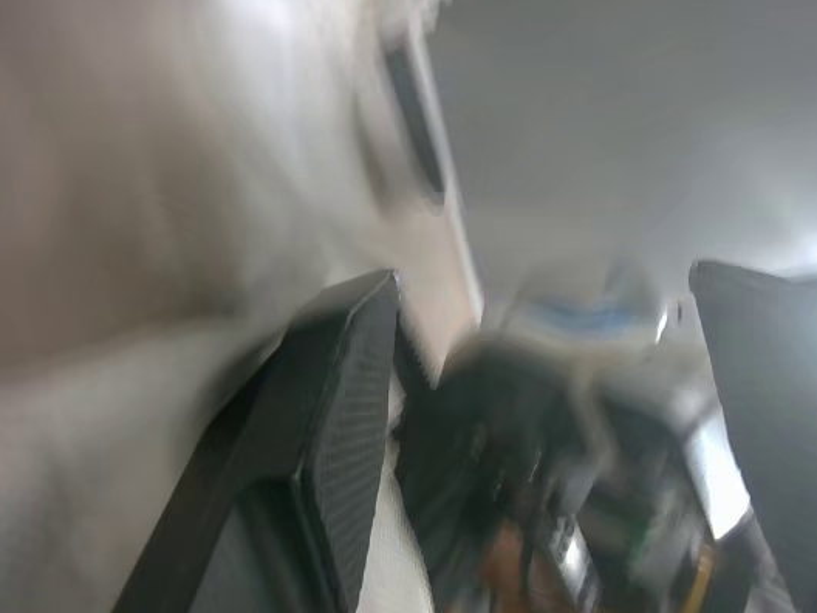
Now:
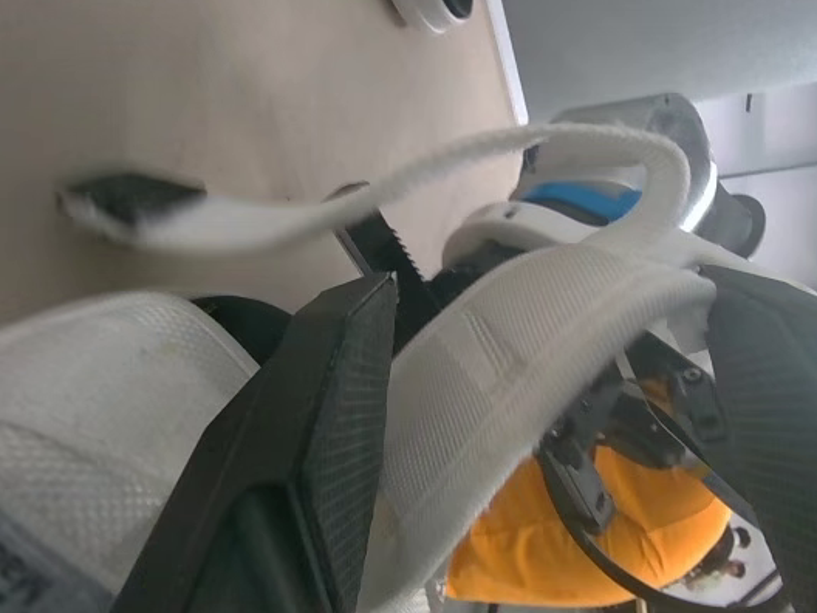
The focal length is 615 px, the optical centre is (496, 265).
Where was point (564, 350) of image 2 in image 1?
moved
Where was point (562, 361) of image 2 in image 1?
moved
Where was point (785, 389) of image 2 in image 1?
on the gripper
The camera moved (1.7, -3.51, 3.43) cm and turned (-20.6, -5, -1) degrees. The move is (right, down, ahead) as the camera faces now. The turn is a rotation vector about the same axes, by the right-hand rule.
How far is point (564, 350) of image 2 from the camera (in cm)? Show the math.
In image 1: it moved, so can't triangulate
Estimated depth ~ 8.8 cm
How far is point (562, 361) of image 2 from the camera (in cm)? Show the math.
In image 1: it moved, so can't triangulate
Estimated depth ~ 8.8 cm
